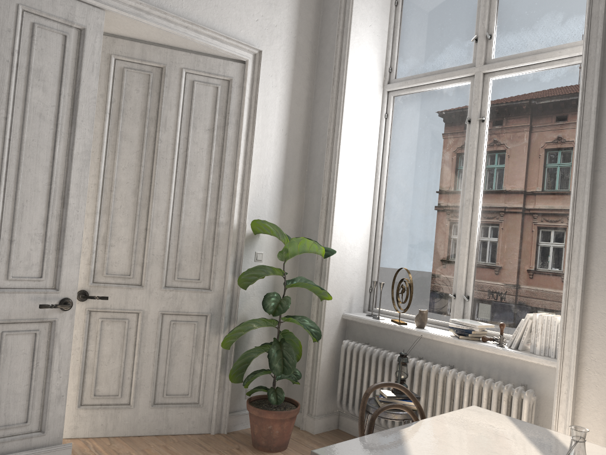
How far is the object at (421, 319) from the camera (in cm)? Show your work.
Opposite edges: (422, 309), (420, 328)
Physical size: about 14.1 cm
Size in pixels = sqrt((422 - 420)^2 + (328 - 309)^2) = 19 px
Focal length: about 520 px
Distance from the camera = focal length * physical size / size in pixels = 520 * 14.1 / 19 = 385.9 cm
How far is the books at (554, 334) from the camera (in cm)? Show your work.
Opposite edges: (556, 316), (550, 357)
Physical size: about 25.7 cm
Size in pixels = sqrt((556 - 550)^2 + (357 - 316)^2) = 41 px
Distance from the camera = focal length * physical size / size in pixels = 520 * 25.7 / 41 = 326.0 cm
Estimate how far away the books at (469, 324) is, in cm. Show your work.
Opposite edges: (450, 318), (493, 328)
Physical size: about 30.4 cm
Size in pixels = sqrt((493 - 450)^2 + (328 - 318)^2) = 44 px
Distance from the camera = focal length * physical size / size in pixels = 520 * 30.4 / 44 = 359.3 cm
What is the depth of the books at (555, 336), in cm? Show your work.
Opposite edges: (557, 315), (552, 358)
Physical size: about 25.8 cm
Size in pixels = sqrt((557 - 552)^2 + (358 - 315)^2) = 43 px
Distance from the camera = focal length * physical size / size in pixels = 520 * 25.8 / 43 = 312.0 cm
